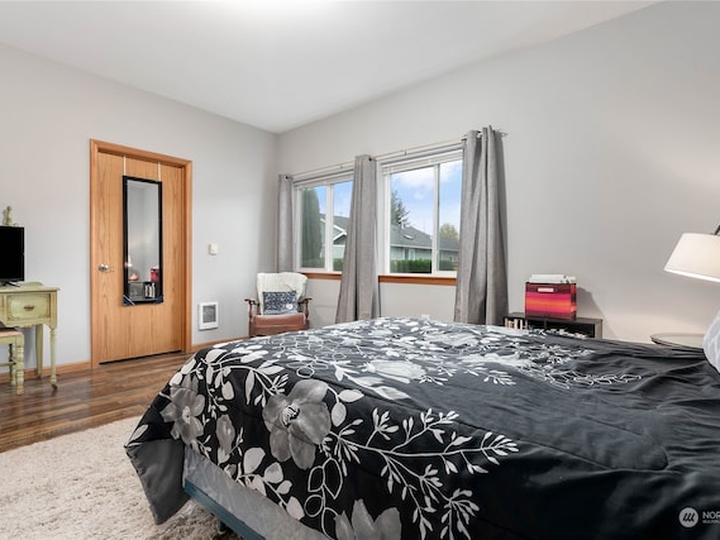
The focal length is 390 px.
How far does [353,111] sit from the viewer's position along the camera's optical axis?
4.34 meters

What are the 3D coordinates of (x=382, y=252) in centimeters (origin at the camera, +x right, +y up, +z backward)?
(25, 19, -420)

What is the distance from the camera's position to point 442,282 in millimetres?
3687

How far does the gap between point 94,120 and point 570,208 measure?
4222 mm

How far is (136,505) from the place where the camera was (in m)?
1.60

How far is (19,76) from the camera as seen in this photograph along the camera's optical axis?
3.29m

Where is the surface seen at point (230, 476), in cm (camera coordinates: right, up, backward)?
(-40, -64, -122)

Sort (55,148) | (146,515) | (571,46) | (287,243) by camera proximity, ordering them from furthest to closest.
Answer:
(287,243) → (55,148) → (571,46) → (146,515)

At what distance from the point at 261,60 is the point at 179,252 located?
225 centimetres

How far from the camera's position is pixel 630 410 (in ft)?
2.86

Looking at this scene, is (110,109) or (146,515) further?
(110,109)

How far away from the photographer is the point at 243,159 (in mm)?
4881

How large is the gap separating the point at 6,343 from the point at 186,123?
8.77 feet

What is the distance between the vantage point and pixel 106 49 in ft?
10.6

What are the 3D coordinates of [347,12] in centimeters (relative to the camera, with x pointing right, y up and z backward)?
(-8, 176, -267)

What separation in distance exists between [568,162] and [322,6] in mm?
2073

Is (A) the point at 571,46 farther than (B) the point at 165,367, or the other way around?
(B) the point at 165,367

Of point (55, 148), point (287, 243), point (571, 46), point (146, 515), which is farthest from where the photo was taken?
point (287, 243)

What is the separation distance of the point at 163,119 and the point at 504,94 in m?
3.39

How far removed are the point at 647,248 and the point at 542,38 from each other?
1760 mm

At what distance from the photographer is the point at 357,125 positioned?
4.31m

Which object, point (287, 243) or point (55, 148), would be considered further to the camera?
point (287, 243)

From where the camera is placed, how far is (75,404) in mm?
2755
